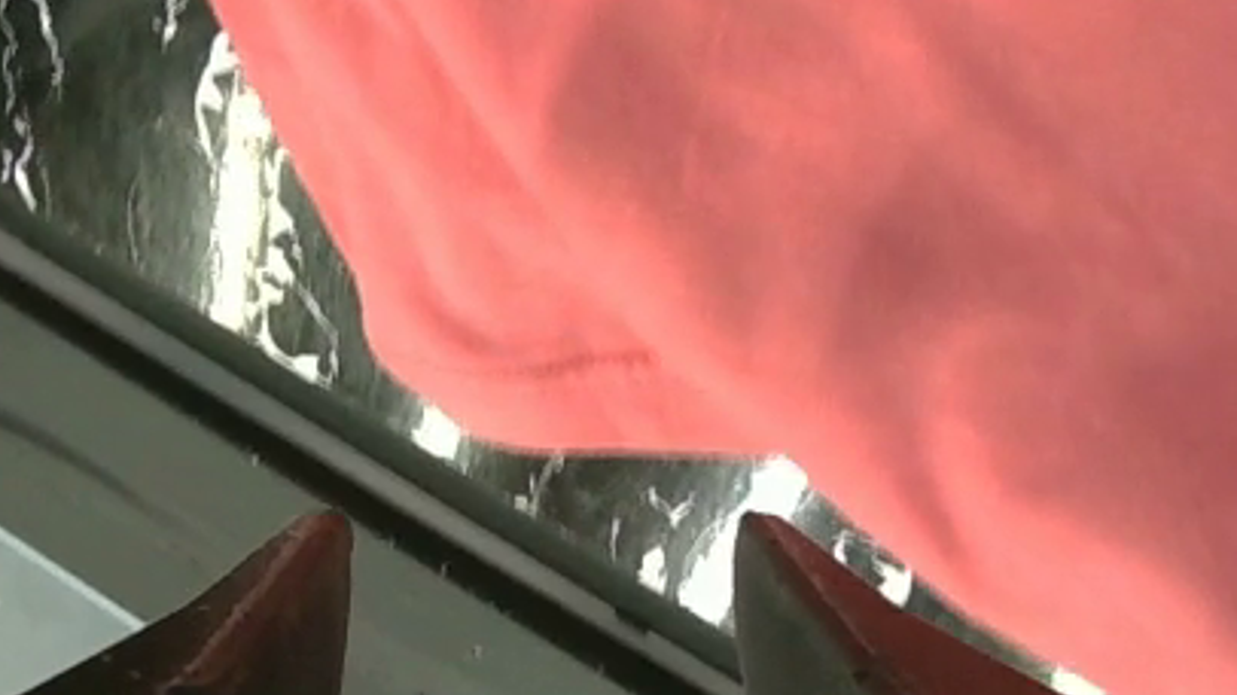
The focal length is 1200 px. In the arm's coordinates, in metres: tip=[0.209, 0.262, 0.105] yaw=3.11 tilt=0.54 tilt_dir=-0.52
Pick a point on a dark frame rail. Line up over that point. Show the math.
Dark frame rail: pixel (22, 400)
Spot straight below the gripper: (686, 343)
Error right in the picture ≈ -0.236 m
Error up in the picture ≈ -0.121 m
Picture right, in the arm's axes = (cos(yaw), sin(yaw)) = (cos(3.11), sin(3.11)) = (-1.000, 0.032)
Picture up, in the arm's axes = (-sin(yaw), cos(yaw)) = (-0.032, -1.000)
Move = error right · picture right + error up · picture up = -0.236 · (-1.000, 0.032) + (-0.121) · (-0.032, -1.000) = (0.240, 0.113) m
New position = tip + move = (0.209, 0.262) + (0.240, 0.113) = (0.449, 0.375) m
Length of the move = √(0.240² + 0.113²) = 0.265 m
Lined up already (within 0.02 m)? 0.265 ≥ 0.02, so no
